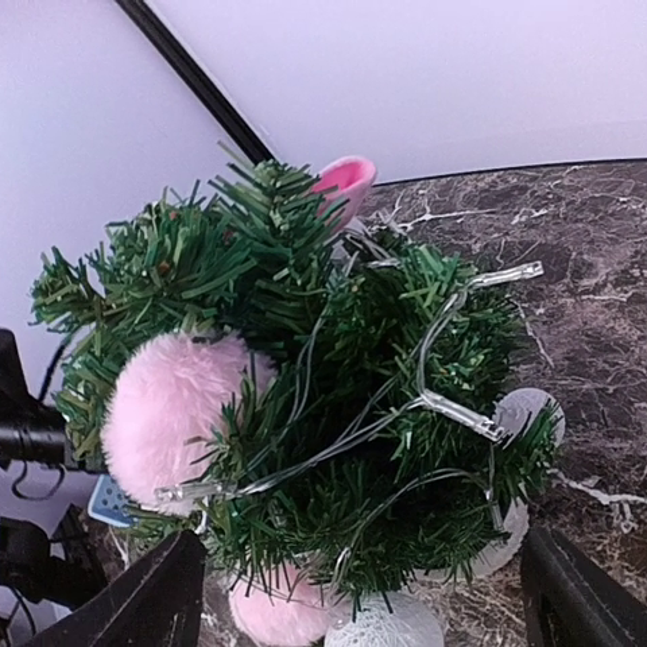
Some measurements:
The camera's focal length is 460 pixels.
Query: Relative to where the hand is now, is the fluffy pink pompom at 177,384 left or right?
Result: left
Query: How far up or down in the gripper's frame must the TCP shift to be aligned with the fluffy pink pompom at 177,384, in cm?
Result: up 2.1
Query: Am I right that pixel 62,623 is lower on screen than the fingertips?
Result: yes
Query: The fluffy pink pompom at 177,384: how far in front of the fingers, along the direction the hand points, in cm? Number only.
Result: 3.7
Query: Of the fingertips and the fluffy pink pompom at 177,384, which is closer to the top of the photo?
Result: the fluffy pink pompom at 177,384
